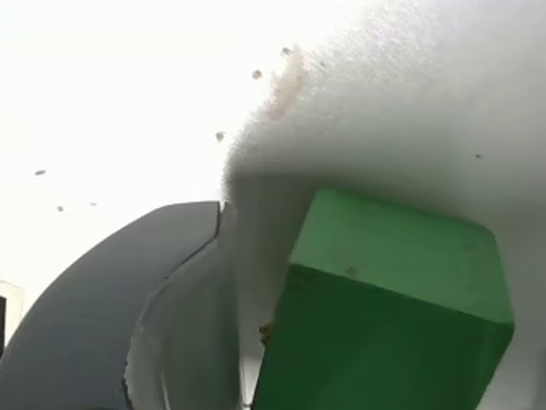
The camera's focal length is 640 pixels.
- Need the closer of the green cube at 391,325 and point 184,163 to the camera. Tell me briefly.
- The green cube at 391,325 is the nearer one.
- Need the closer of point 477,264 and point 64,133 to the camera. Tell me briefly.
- Point 477,264 is the nearer one.
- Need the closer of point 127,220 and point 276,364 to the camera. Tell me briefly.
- Point 276,364 is the nearer one.
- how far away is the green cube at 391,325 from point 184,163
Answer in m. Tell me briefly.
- Approximately 0.066 m.
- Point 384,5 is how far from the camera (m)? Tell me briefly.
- It's about 0.131 m away.
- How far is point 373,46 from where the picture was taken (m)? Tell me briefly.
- Depth: 0.135 m.
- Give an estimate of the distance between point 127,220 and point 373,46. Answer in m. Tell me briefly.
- 0.073 m or so.
